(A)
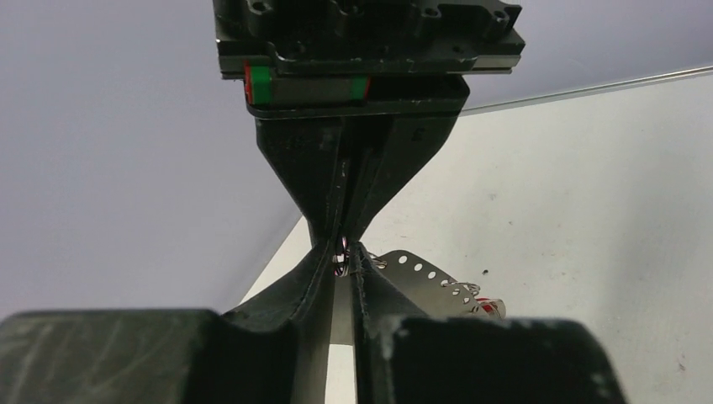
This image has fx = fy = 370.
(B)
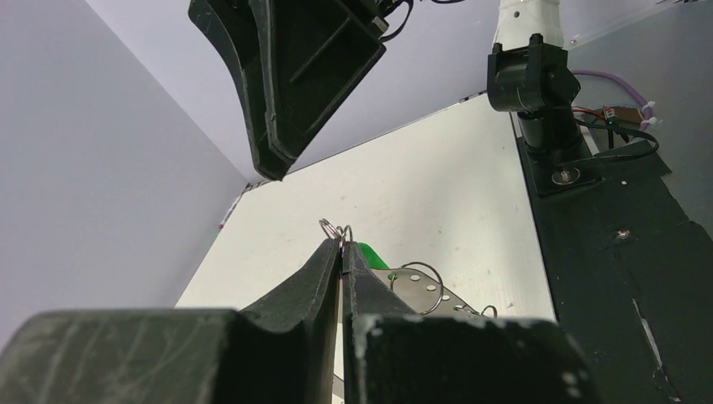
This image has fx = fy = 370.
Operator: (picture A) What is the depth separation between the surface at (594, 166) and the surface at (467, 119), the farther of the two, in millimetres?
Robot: 215 millimeters
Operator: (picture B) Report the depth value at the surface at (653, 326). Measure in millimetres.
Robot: 288 millimeters
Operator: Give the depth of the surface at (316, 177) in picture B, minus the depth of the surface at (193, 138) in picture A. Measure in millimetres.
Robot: 215 millimeters
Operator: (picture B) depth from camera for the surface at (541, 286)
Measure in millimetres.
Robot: 365 millimeters
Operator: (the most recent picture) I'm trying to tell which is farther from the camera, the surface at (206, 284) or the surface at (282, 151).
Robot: The surface at (206, 284)
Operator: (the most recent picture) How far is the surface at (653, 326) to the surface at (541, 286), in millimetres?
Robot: 94 millimeters
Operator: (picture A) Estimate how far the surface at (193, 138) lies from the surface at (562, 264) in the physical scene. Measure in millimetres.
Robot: 576 millimeters
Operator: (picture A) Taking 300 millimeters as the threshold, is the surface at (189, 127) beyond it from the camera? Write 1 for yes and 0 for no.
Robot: 1
